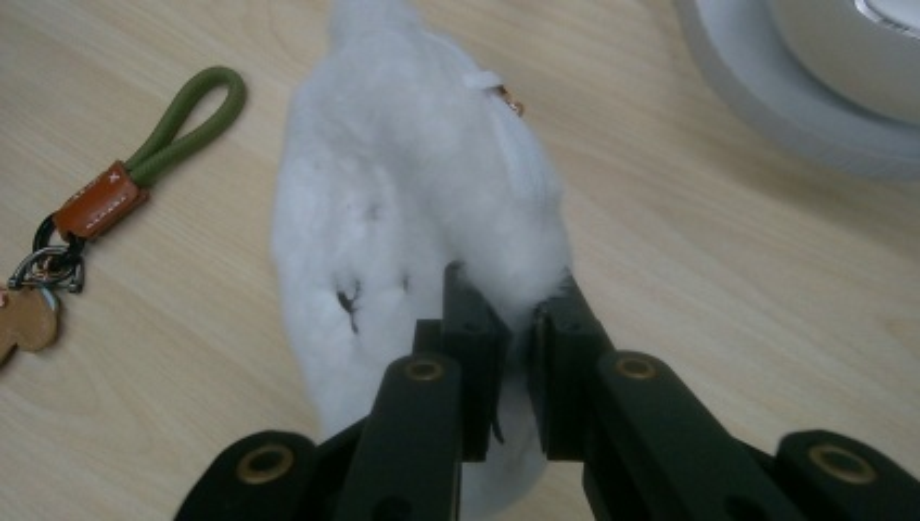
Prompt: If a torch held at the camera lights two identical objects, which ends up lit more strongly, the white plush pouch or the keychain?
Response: the white plush pouch

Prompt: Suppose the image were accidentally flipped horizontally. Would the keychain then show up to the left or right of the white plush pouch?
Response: right

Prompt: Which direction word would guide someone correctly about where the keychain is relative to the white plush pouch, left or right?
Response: left

